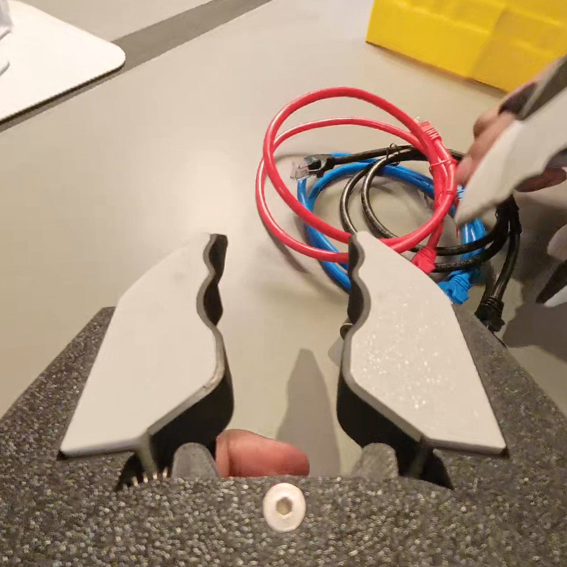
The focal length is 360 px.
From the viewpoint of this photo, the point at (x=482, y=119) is 8.4 inches away.
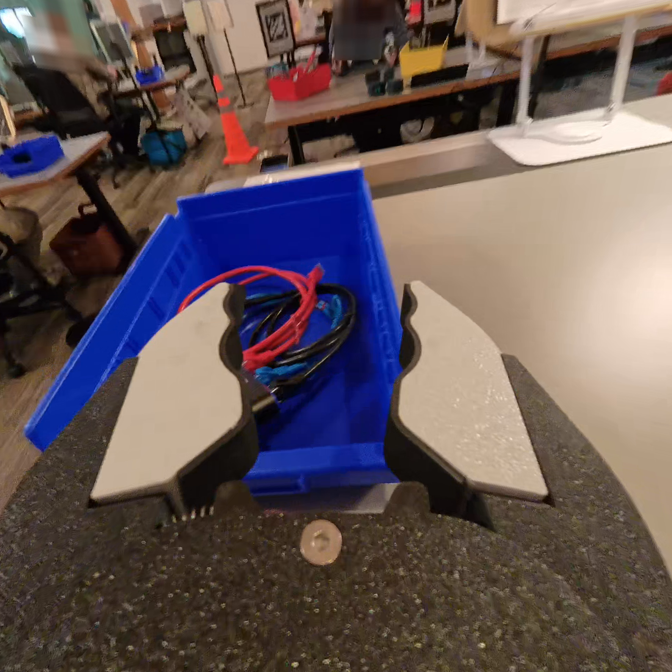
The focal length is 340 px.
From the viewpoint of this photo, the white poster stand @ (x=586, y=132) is 21.0 inches away.
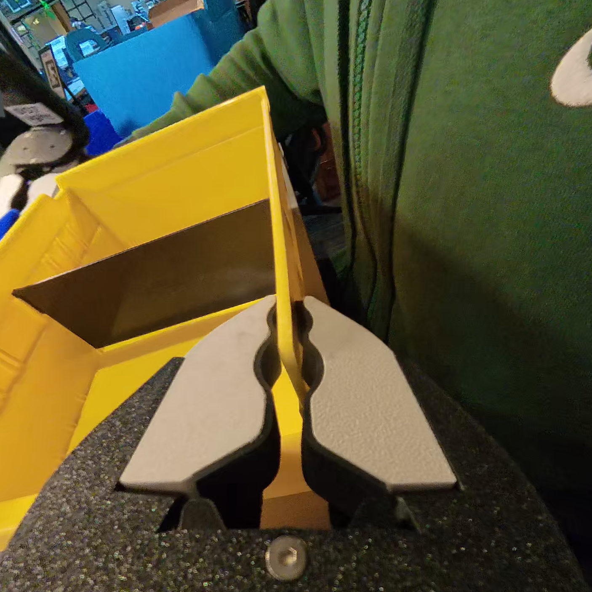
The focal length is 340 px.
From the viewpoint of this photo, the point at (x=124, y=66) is 35.1 inches away.
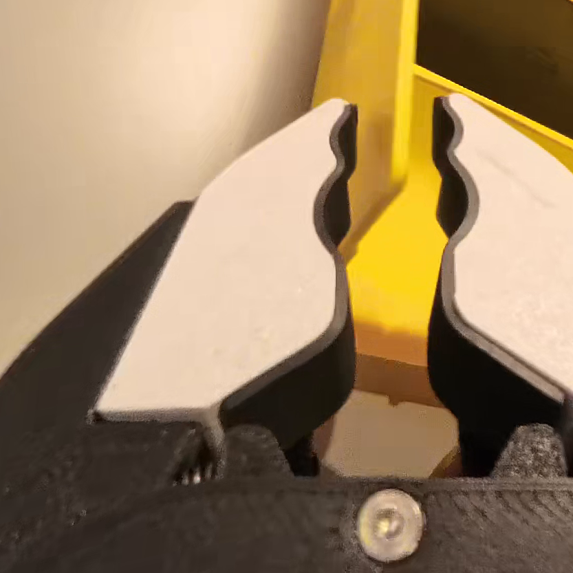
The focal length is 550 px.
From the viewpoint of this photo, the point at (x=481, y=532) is 2.1 inches away.
